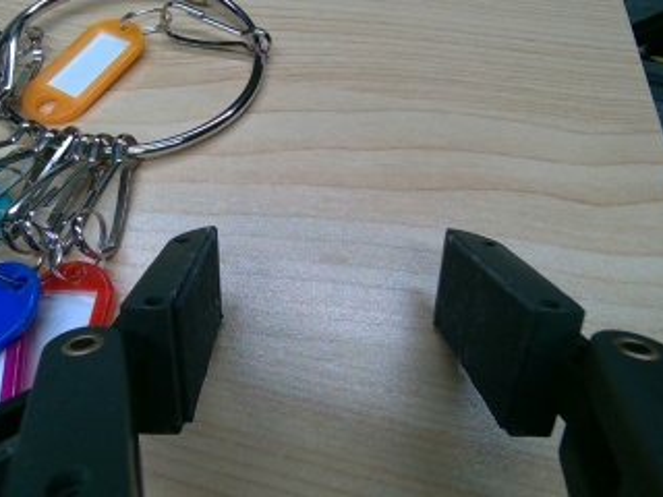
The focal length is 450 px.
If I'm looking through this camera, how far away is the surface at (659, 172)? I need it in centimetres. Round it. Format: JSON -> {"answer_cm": 14}
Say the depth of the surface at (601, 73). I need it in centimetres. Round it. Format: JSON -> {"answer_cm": 16}
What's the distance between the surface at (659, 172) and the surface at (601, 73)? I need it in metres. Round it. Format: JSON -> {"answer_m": 0.04}
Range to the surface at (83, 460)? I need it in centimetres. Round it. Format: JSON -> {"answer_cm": 4}
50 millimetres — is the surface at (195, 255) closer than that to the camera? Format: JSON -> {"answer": false}
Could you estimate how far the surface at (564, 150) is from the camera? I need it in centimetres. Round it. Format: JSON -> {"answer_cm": 14}
